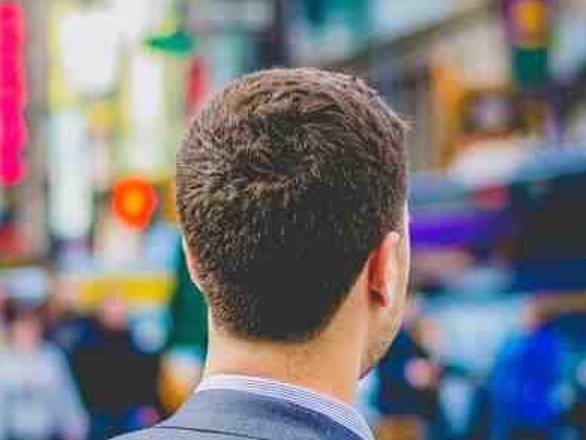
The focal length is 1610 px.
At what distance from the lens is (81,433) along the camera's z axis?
1016 centimetres

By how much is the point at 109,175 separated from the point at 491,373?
1872 inches

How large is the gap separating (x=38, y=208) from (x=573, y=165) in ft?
198

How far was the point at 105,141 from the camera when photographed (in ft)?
213

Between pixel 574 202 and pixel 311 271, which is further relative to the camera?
pixel 574 202

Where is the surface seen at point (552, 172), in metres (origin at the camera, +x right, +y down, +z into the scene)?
(3.21, -0.58, 20.17)

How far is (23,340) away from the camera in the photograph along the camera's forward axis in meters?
10.0

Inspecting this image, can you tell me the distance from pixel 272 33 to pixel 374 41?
958 inches

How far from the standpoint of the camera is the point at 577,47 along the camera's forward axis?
29730mm

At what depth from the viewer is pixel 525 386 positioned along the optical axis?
15.0 m

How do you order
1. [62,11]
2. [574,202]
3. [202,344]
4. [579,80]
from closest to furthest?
[202,344], [574,202], [579,80], [62,11]

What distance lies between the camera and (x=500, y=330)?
19.6 m

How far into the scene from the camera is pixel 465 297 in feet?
70.2

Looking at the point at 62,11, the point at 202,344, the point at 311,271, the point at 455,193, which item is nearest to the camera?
the point at 311,271

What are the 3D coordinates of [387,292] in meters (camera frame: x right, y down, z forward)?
(0.12, 0.09, 2.01)

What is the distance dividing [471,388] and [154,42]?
9147mm

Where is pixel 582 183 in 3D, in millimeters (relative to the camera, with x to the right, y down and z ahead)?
(3433, -435, 19340)

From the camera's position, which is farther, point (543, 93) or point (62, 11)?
point (62, 11)

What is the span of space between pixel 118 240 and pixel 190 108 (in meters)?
19.0

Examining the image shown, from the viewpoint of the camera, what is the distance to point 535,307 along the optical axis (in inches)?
735

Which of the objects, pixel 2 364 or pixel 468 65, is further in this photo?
pixel 468 65

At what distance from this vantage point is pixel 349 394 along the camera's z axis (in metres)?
1.97

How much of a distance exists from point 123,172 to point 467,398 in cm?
3598
